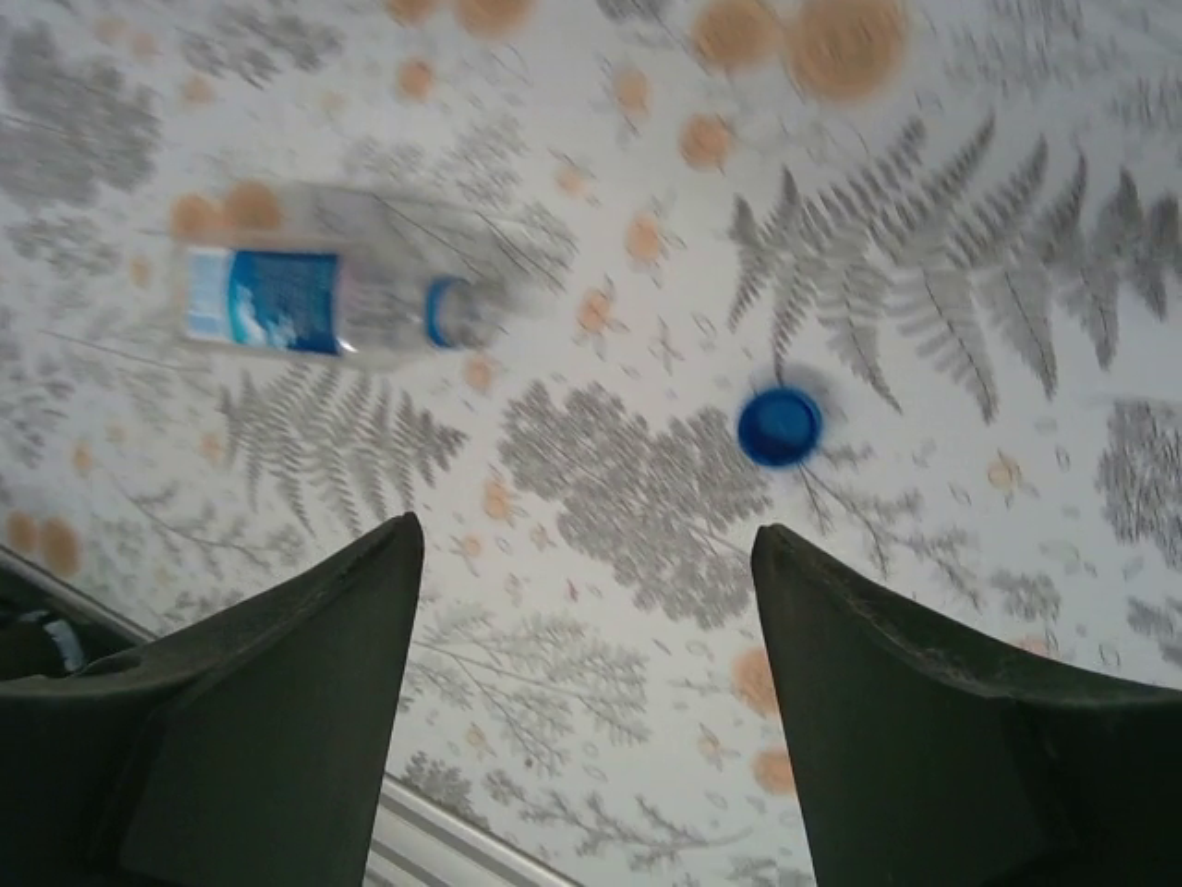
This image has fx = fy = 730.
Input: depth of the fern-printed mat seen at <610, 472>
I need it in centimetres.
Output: The camera sees the fern-printed mat seen at <610, 472> at a depth of 30.8 centimetres.
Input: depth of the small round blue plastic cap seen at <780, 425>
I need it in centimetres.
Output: The camera sees the small round blue plastic cap seen at <780, 425> at a depth of 27.4 centimetres.
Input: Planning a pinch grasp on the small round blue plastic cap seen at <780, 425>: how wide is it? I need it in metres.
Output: The width across the small round blue plastic cap seen at <780, 425> works out to 0.031 metres.
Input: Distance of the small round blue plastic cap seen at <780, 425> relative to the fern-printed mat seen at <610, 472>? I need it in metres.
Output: Taking depth into account, the fern-printed mat seen at <610, 472> and the small round blue plastic cap seen at <780, 425> are 0.074 metres apart.
